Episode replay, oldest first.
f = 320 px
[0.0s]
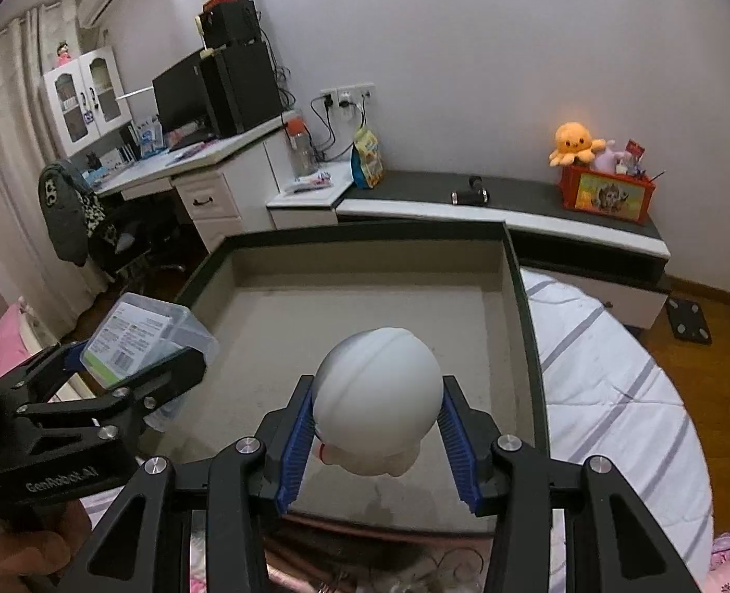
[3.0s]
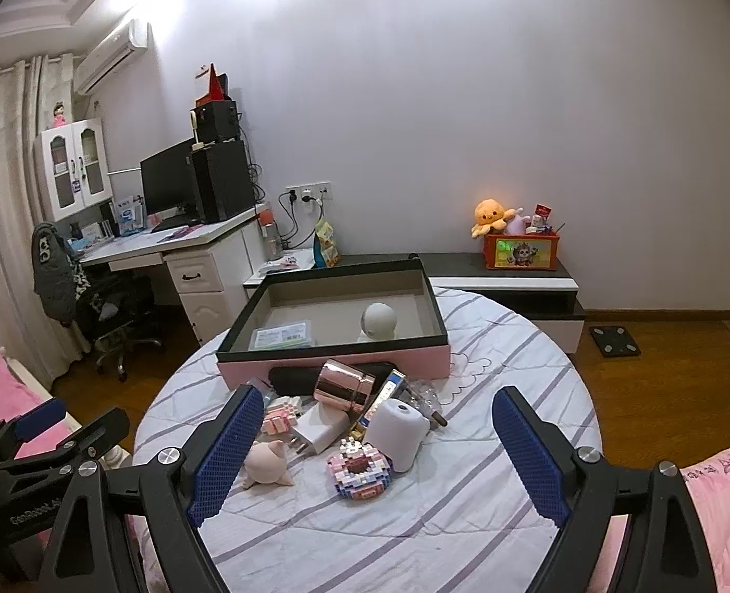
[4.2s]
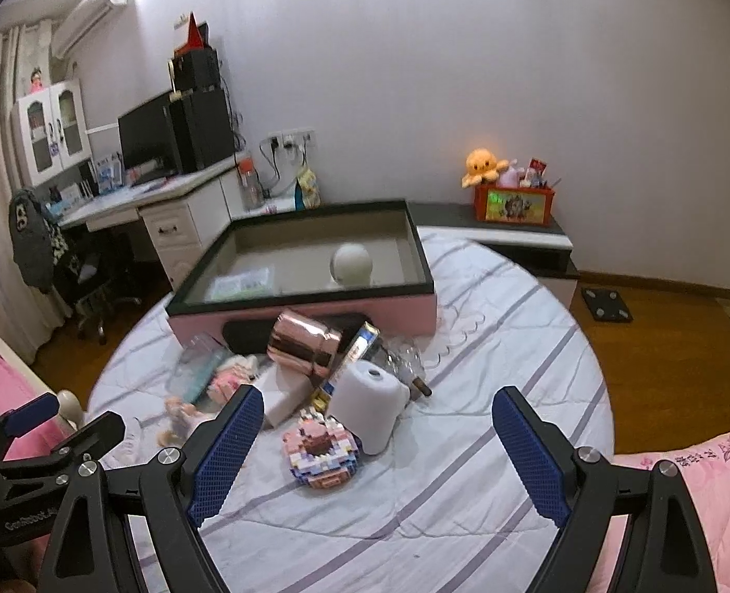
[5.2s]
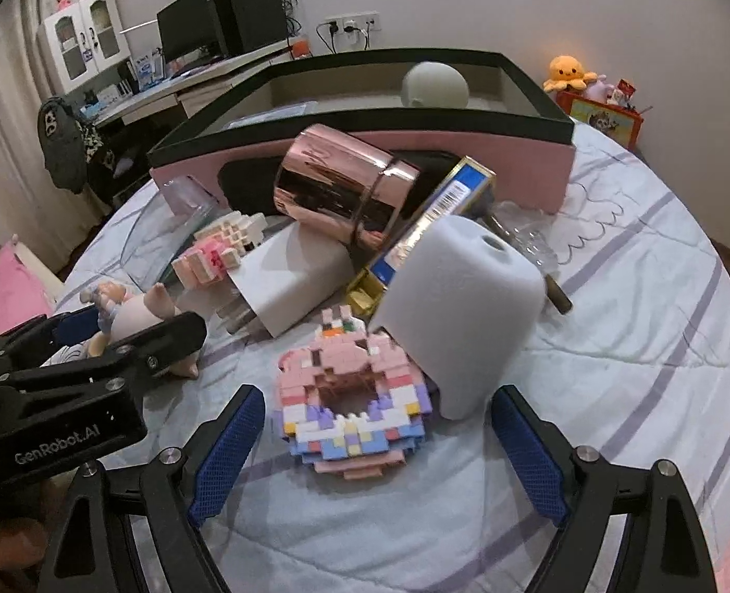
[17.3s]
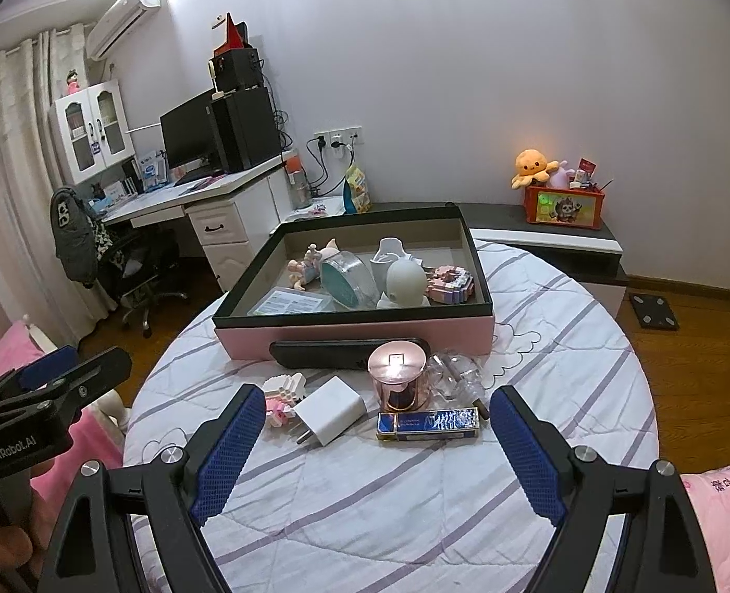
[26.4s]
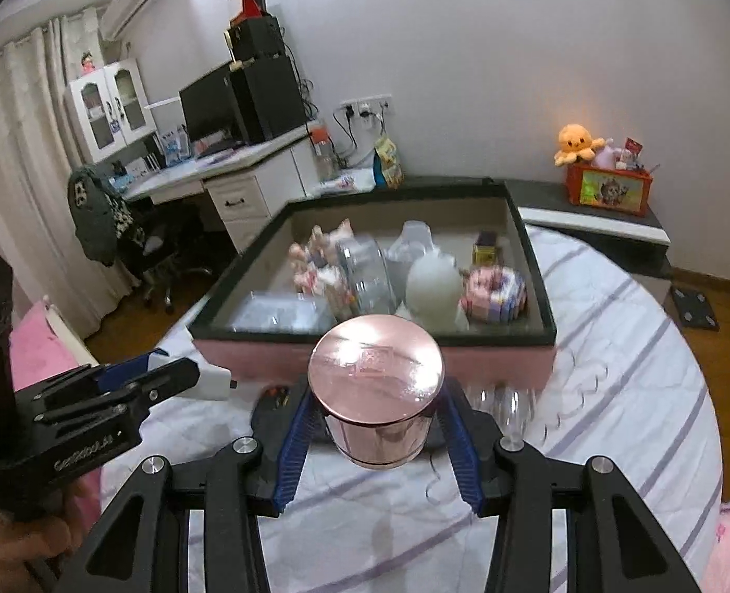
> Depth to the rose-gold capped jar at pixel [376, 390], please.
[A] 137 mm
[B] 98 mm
[B] 98 mm
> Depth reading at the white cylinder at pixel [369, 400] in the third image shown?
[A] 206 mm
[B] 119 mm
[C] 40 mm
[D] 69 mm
[A] 206 mm
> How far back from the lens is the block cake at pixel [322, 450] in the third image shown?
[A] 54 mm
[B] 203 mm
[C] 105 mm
[B] 203 mm
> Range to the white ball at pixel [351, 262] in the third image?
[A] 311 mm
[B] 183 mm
[A] 311 mm
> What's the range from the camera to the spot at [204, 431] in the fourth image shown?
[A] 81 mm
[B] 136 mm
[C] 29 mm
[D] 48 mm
[A] 81 mm
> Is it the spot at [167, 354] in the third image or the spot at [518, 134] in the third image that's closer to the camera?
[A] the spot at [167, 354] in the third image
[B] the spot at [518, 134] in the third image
[A] the spot at [167, 354] in the third image
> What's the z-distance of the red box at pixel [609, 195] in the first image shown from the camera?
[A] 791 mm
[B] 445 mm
[A] 791 mm
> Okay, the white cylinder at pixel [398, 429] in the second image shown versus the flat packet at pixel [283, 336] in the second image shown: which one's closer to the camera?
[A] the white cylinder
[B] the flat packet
[A] the white cylinder
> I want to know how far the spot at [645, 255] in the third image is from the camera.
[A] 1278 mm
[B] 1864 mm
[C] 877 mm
[A] 1278 mm
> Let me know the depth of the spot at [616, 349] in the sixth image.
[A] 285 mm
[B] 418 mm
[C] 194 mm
[C] 194 mm
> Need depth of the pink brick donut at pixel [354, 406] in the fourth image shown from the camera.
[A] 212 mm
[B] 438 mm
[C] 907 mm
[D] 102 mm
[D] 102 mm
